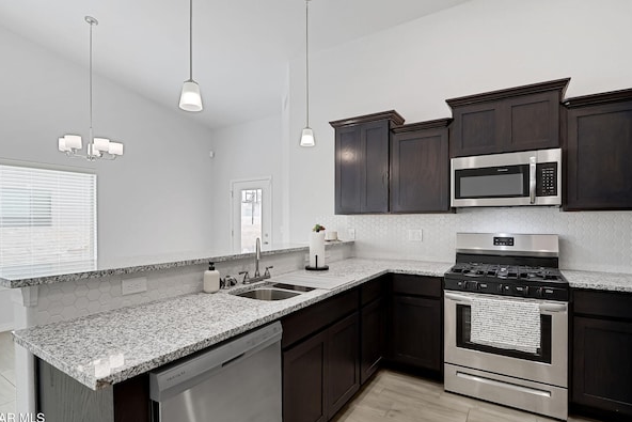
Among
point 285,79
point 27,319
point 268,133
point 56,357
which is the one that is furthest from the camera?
point 268,133

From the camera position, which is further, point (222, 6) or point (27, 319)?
point (222, 6)

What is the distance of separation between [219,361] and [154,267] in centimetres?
75

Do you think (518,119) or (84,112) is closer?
(518,119)

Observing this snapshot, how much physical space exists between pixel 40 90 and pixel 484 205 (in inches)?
228

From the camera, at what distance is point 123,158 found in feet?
18.4

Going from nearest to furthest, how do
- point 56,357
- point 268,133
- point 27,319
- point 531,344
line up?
point 56,357 → point 27,319 → point 531,344 → point 268,133

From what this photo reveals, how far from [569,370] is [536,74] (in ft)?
7.88

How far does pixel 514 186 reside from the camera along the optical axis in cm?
269

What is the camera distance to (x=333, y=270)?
2901mm

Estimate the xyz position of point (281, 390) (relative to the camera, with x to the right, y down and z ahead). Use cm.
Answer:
(-17, 89, 168)

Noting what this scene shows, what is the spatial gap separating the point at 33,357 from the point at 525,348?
2.80 m

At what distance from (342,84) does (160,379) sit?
3.74m

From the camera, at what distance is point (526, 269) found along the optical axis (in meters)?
2.73

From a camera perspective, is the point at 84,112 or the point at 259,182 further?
the point at 259,182

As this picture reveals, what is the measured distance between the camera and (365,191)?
3.42 metres

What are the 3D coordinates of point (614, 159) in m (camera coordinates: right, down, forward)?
(2.11, -0.36, 2.41)

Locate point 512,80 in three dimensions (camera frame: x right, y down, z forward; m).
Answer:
(1.80, -1.19, 3.11)

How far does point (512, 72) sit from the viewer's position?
312cm

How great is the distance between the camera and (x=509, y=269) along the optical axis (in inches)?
108

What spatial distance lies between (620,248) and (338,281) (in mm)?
2257

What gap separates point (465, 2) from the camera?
10.9 feet

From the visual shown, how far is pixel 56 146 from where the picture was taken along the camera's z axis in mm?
4791
